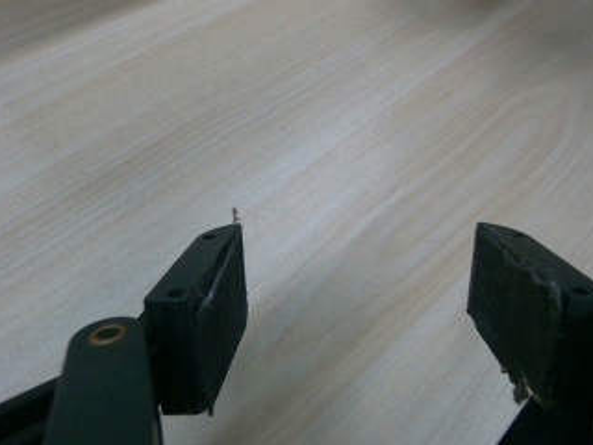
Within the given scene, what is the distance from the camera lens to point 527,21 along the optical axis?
0.652 ft

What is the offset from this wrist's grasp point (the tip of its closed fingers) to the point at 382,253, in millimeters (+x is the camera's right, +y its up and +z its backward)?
(12, -3, -28)

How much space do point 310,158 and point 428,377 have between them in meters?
0.087

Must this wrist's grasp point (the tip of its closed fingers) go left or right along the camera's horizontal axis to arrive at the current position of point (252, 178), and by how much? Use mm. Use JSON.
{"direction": "left", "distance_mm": 34}

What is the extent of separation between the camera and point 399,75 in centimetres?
17.5

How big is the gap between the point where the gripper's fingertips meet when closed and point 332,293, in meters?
0.027

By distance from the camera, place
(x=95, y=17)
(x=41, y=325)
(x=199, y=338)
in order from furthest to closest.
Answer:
(x=95, y=17), (x=41, y=325), (x=199, y=338)

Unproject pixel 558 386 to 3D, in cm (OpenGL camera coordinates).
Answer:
(4.5, -2.8, -6.6)

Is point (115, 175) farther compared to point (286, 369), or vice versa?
point (115, 175)

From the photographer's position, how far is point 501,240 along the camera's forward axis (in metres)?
0.084

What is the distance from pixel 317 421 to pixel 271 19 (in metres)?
0.162

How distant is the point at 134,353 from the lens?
64 millimetres

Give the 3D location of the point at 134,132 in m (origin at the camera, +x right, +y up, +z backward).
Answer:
(-0.058, 0.033, -0.151)

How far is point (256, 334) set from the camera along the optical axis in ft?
0.412

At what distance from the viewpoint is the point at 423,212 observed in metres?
0.148

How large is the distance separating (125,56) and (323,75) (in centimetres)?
7.9

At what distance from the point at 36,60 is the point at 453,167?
0.545 feet

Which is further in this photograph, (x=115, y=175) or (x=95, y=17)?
(x=95, y=17)

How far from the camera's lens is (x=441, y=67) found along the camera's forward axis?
7.04 inches

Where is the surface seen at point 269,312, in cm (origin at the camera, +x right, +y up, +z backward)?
(-0.8, -2.9, -12.9)

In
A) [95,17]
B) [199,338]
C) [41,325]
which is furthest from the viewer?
[95,17]

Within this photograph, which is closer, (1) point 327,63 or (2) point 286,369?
(2) point 286,369

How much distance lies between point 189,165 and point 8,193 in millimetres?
57

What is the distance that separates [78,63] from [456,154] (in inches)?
6.02

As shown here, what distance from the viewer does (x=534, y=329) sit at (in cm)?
6.9

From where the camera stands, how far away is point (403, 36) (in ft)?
0.604

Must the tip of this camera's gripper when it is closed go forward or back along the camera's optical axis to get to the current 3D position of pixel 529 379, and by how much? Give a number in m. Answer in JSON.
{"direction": "back", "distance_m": 0.041}
